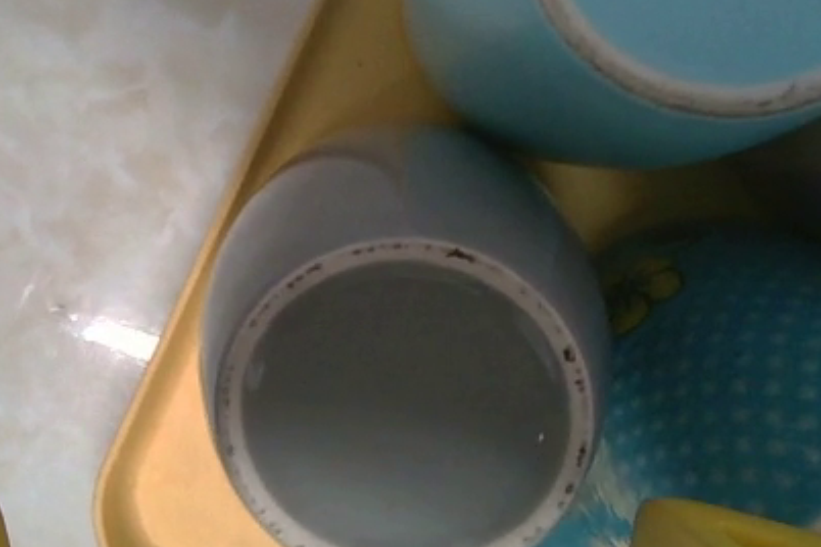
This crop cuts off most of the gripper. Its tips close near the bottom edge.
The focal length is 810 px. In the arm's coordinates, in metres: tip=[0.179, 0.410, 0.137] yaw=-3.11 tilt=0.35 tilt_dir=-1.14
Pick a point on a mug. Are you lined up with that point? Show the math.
Mug: at (407, 329)
Where the gripper would land: (338, 470)
Gap right in the image: about 0.009 m
Gap up in the image: about 0.020 m
Image right, in the arm's axes = (cos(yaw), sin(yaw)) = (cos(-3.11), sin(-3.11)) = (-1.000, -0.032)
Image up, in the arm's axes = (-sin(yaw), cos(yaw)) = (0.032, -1.000)
Move = gap right * image right + gap up * image up = 0.009 * (-1.000, -0.032) + 0.020 * (0.032, -1.000) = (-0.008, -0.020) m
New position = tip + move = (0.179, 0.410) + (-0.008, -0.020) = (0.171, 0.390) m
Length of the move = sqrt((-0.008)^2 + (-0.020)^2) = 0.022 m
Lined up (within 0.02 m)? 0.022 >= 0.02, so no
